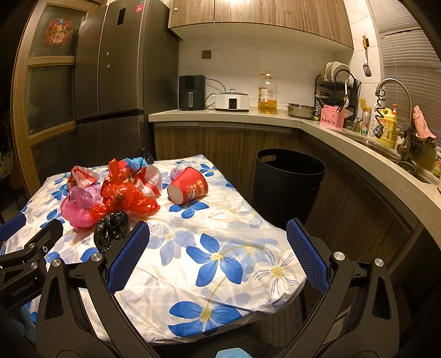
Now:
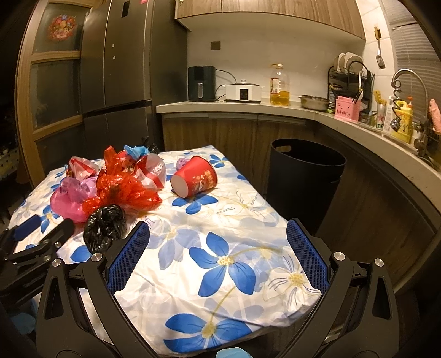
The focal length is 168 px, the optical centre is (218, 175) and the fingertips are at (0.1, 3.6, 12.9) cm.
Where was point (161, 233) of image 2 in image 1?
[161, 235]
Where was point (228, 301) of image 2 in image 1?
[220, 289]
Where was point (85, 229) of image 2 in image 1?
[96, 233]
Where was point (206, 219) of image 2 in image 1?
[199, 222]
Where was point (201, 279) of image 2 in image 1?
[197, 272]
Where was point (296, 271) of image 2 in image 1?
[277, 265]
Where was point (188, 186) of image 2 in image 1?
[183, 194]
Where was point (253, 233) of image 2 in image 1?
[239, 233]
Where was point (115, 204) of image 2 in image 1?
[120, 211]
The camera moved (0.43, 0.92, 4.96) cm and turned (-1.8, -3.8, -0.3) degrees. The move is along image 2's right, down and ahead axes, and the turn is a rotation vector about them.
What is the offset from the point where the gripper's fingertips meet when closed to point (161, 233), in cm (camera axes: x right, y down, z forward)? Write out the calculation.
Match in image 1: (161, 235)
Lens distortion: small
Corrected for the turn = (161, 235) rotated by (1.8, 3.8, 0.3) degrees = (173, 228)
Shift in x = 173 − 161 = 12 px
Pixels from centre = 173 − 218 = -45 px
Depth = (focal length × move right − pixels from centre × move ahead) ÷ shift = (168 × 0.43 − (-45) × 4.96) ÷ 12 = (72.24 − (-223.2)) ÷ 12 = 295.44 ÷ 12 = 24.6 cm
Right of the camera ≈ -9.1 cm
Down from the camera ≈ 9.4 cm
From the fingertips = (right, down, depth) − fingertips = (-9.1, 9.4, 24.6) − (0.1, 3.6, 12.9) = (-9.2, 5.8, 11.7) cm
Would closing now pinch that exact spot? no
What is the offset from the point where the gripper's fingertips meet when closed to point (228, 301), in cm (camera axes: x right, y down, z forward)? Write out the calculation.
Match in image 1: (220, 289)
Lens distortion: too large to triangulate
Estimated depth ≈ 16.6 cm
Right of the camera ≈ 1.2 cm
Down from the camera ≈ 15.7 cm
From the fingertips = (right, down, depth) − fingertips = (1.2, 15.7, 16.6) − (0.1, 3.6, 12.9) = (1.1, 12.1, 3.7) cm
Would closing now pinch that exact spot? no
